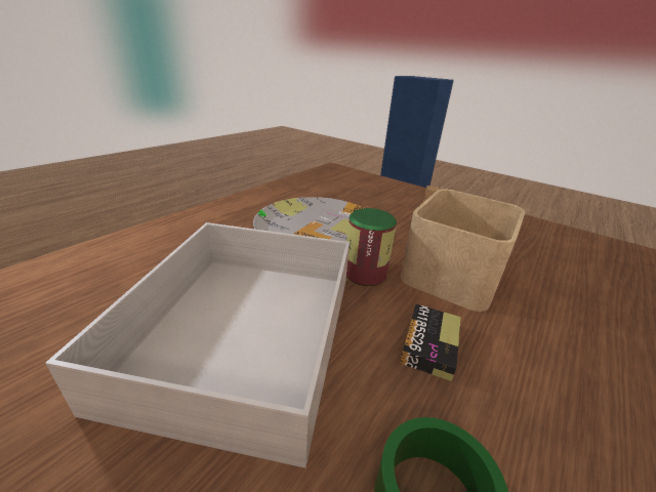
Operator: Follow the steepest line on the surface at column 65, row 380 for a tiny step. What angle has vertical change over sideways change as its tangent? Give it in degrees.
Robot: 90°
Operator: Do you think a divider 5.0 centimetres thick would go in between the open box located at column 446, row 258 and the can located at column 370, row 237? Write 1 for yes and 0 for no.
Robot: 0
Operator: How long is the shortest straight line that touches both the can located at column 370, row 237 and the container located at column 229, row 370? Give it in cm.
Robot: 0.8 centimetres
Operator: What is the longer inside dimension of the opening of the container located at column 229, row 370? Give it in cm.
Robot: 27.7 centimetres
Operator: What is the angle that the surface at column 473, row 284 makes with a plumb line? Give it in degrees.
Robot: 0°
